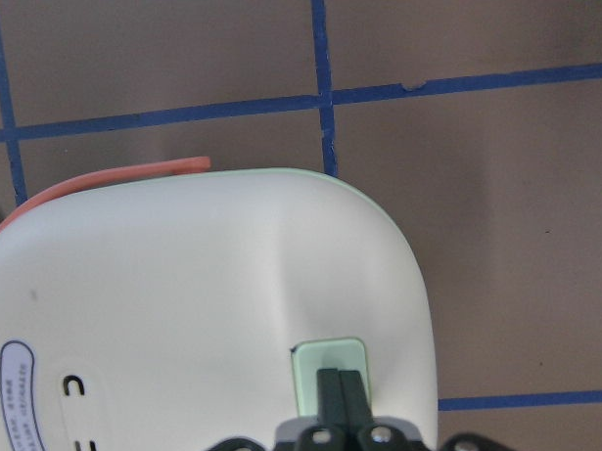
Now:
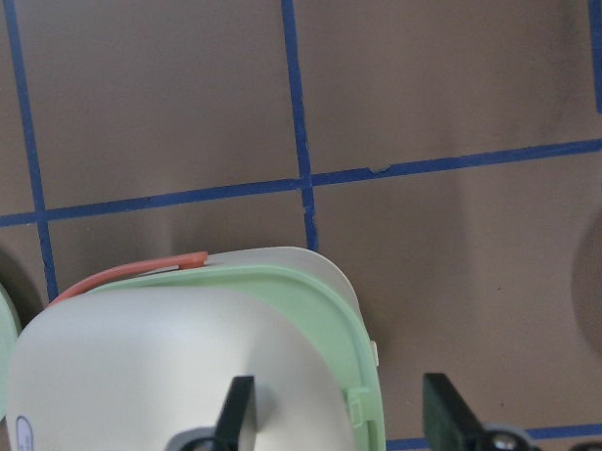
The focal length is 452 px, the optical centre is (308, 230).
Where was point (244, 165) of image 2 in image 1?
[251, 77]
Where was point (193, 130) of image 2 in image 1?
[191, 33]
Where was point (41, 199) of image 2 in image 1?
[11, 115]
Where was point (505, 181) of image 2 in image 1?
[562, 104]
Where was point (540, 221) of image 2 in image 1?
[600, 153]
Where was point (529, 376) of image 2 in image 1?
[573, 332]
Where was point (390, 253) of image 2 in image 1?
[421, 187]
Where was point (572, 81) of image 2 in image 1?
out of view
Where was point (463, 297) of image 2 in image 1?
[504, 241]
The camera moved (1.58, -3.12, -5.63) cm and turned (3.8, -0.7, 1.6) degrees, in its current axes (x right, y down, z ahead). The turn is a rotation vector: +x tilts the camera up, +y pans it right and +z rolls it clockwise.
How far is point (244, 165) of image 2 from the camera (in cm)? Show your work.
Match in image 1: (251, 77)
Lens distortion: small
Without the rotation = (251, 77) rotated by (-3.8, 0.7, -1.6) degrees = (254, 111)
Parallax in y = 111 - 165 = -54 px
Pixels from centre = 111 - 230 = -119 px
Depth = (focal length * move down - pixels from centre * move ahead) / parallax = (452 * (-3.12) - (-119) * (-5.63)) / (-54) = (-1410.24 - 669.97) / (-54) = -2080.21 / (-54) = 38.5 cm
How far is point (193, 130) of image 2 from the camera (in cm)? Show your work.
Match in image 1: (191, 33)
Lens distortion: small
Without the rotation = (191, 33) rotated by (-3.8, 0.7, -1.6) degrees = (195, 71)
Parallax in y = 71 - 130 = -59 px
Pixels from centre = 71 - 230 = -159 px
Depth = (focal length * move down - pixels from centre * move ahead) / parallax = (452 * (-3.12) - (-159) * (-5.63)) / (-59) = (-1410.24 - 895.17) / (-59) = -2305.41 / (-59) = 39.1 cm
